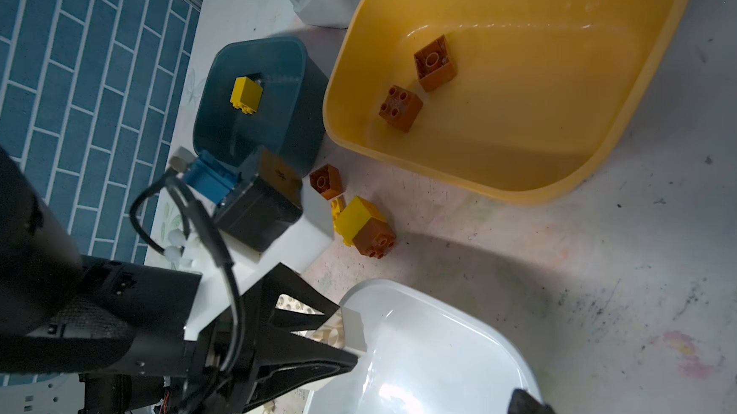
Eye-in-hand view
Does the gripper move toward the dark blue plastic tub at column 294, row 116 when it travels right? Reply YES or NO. NO
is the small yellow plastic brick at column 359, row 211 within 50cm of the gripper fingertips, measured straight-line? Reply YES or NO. YES
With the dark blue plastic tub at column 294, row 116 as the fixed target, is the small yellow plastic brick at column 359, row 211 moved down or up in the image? Up
